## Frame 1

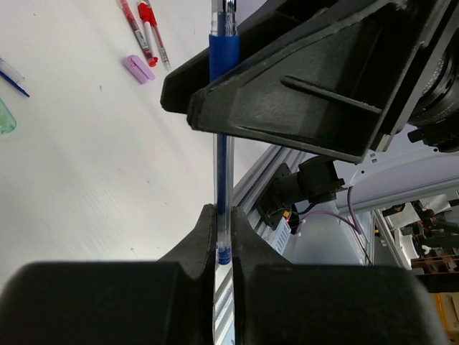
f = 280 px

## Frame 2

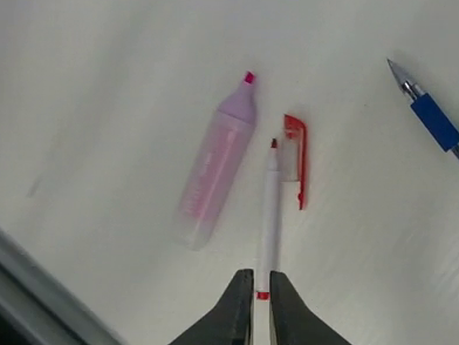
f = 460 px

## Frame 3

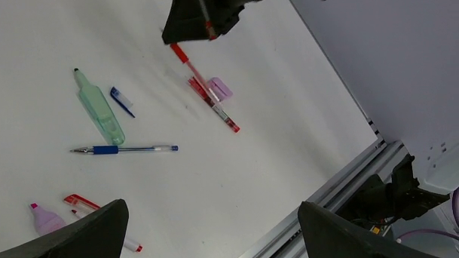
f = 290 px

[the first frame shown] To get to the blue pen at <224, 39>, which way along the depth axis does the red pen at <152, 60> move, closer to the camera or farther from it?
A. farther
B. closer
B
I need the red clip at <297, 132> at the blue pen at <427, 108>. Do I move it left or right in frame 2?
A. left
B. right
B
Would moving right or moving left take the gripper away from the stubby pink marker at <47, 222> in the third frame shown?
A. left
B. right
B
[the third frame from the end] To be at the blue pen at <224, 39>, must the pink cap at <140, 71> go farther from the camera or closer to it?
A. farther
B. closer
B
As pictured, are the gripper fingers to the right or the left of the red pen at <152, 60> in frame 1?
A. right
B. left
A
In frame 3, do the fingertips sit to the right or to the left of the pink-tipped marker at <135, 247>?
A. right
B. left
A
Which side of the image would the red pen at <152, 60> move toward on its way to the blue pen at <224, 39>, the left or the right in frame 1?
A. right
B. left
A
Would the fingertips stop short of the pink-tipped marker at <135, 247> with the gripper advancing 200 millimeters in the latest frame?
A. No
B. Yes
A
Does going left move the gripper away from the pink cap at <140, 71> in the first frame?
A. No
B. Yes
A
